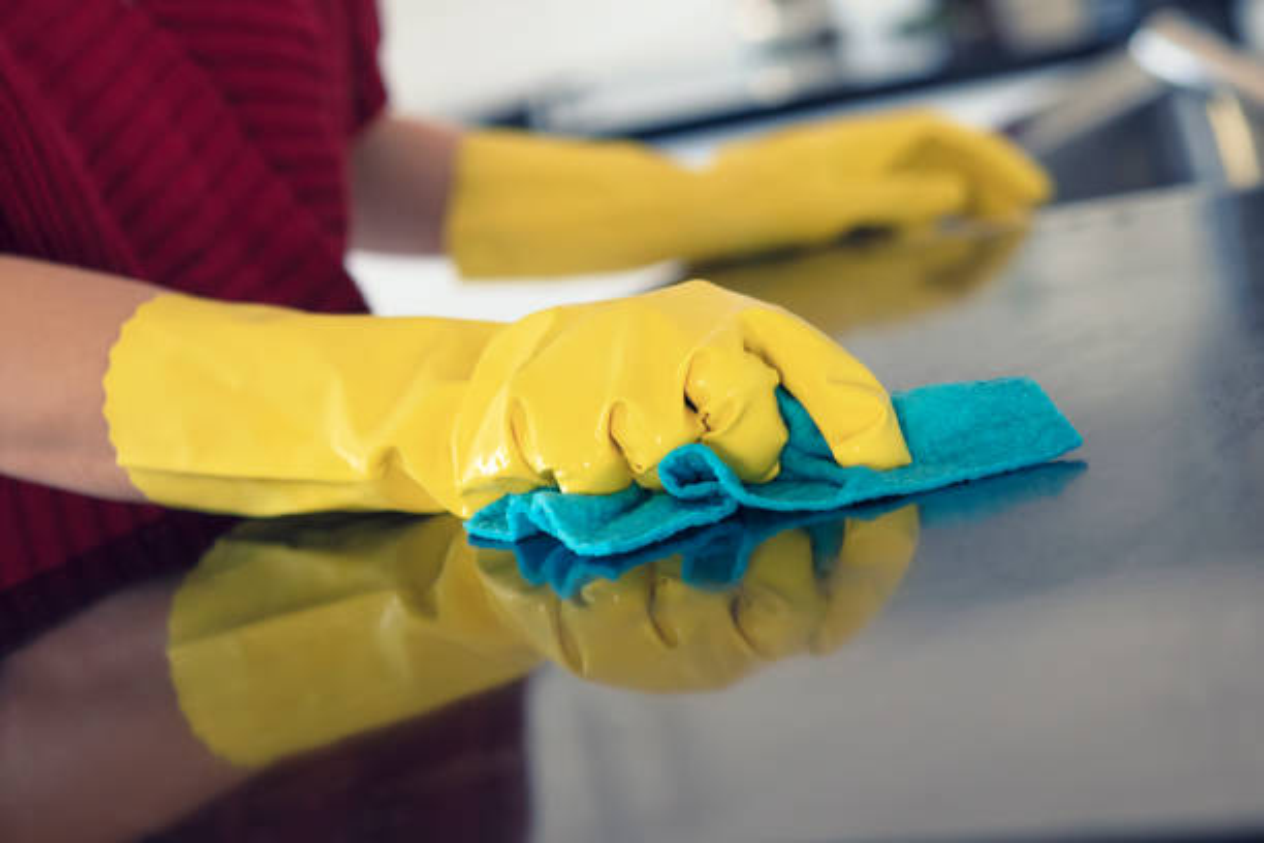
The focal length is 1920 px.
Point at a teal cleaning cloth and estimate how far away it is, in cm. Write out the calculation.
Position in the image: (804, 470)
Endpoints: (474, 536), (1060, 416)
Size in the image = sqrt((1060 - 474)^2 + (536 - 416)^2) = 598 px
Actual size ≈ 17.5 cm
Depth = focal length * actual size / size in the image = 1920 * 17.5 / 598 = 56.2 cm
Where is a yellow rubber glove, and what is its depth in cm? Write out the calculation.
Position in the image: (471, 399)
Endpoints: (106, 412), (880, 387)
Size in the image = sqrt((880 - 106)^2 + (412 - 387)^2) = 774 px
Actual size ≈ 24.7 cm
Depth = focal length * actual size / size in the image = 1920 * 24.7 / 774 = 61.3 cm
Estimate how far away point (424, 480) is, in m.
0.612
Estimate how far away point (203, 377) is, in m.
0.655
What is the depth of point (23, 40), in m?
0.792
